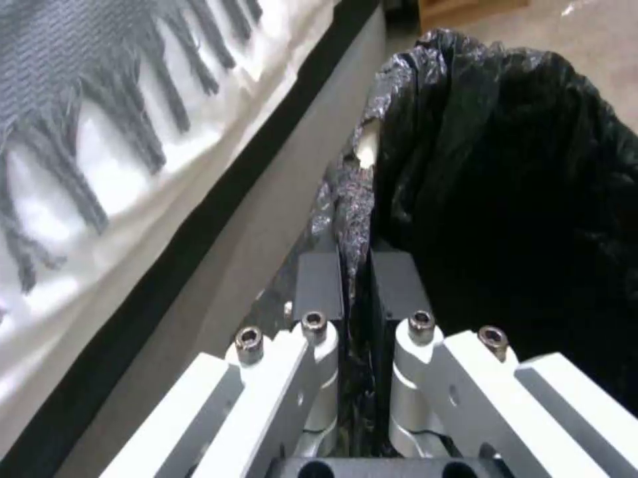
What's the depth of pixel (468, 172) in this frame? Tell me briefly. In camera coordinates, pixel (468, 172) has a depth of 7.1 inches.
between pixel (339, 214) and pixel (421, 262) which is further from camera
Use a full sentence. Between pixel (339, 214) and pixel (421, 262), the object deeper in the scene is pixel (421, 262).
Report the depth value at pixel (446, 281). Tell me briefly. The scene depth at pixel (446, 281) is 8.5 inches.
